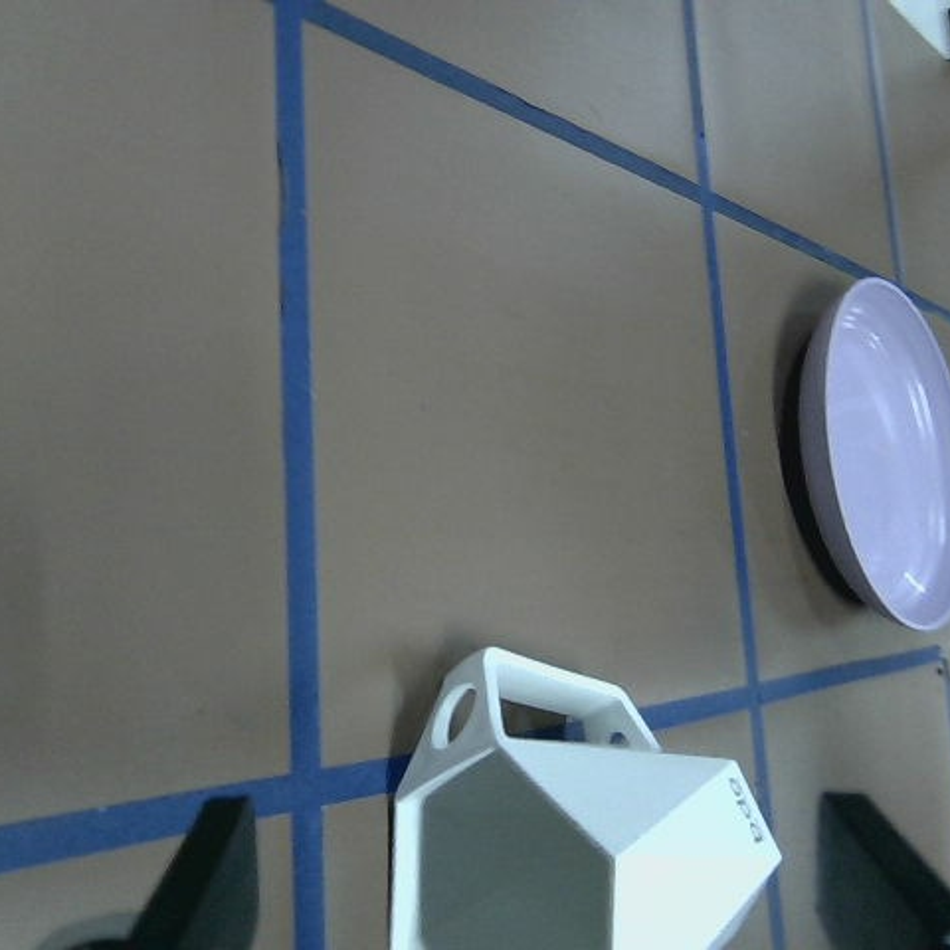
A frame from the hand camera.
Prompt: Let me know the depth of the whole plate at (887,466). Measure in cm. A rough figure will do. Leave out the unit.
Response: 54

Prompt: Where does the whole plate sit, left or right, with respect to the gripper?
Response: right

